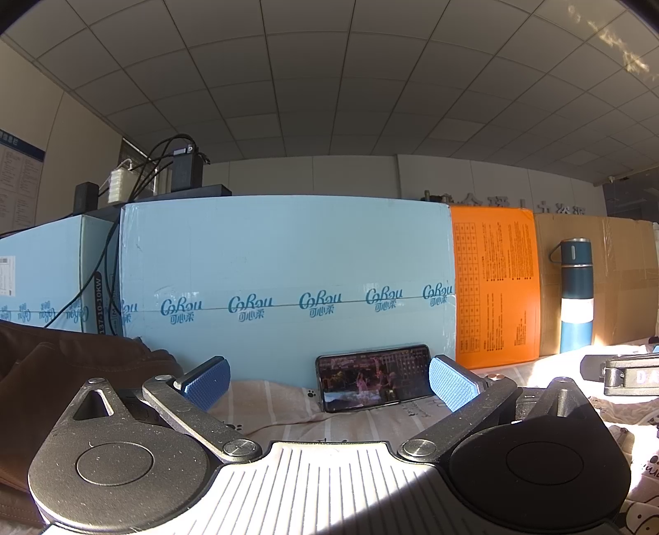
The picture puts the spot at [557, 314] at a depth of 46.2 cm.
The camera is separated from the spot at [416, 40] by 170.7 cm.
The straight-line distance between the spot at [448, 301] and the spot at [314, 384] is 22.8 cm.
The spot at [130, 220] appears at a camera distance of 32.3 cm.
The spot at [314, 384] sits 37.8 cm from the camera.
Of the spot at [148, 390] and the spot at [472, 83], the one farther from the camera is the spot at [472, 83].
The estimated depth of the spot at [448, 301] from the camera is 43.3 cm.
